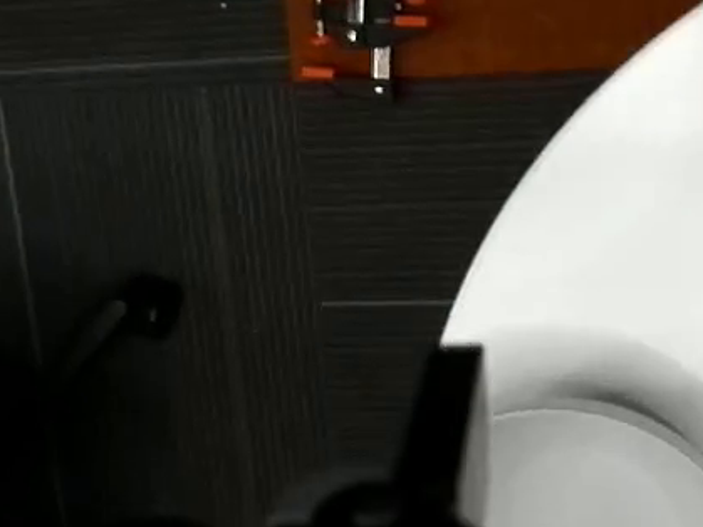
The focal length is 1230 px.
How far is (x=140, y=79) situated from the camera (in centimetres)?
142.0

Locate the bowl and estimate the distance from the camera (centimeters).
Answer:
(609, 516), 54.7 centimeters

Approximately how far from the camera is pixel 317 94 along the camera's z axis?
1.348 meters

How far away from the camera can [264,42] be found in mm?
1357

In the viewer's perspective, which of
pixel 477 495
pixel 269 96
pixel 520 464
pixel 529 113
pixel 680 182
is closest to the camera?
pixel 477 495

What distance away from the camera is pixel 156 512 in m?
1.540

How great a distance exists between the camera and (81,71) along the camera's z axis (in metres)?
1.445

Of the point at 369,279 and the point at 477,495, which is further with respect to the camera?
the point at 369,279

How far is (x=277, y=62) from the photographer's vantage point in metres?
1.357

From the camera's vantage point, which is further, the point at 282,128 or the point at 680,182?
the point at 282,128

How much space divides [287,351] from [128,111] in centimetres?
31.9

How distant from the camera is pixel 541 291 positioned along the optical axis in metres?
0.543

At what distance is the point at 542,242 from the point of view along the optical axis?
21.19 inches

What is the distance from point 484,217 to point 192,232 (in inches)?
13.40

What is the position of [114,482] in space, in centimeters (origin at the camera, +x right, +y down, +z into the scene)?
(-27.4, 26.2, 155.1)

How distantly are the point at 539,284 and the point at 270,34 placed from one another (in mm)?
864

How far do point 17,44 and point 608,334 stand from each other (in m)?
1.079

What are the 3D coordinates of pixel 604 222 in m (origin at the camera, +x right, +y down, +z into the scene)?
(0.110, -0.018, 0.526)
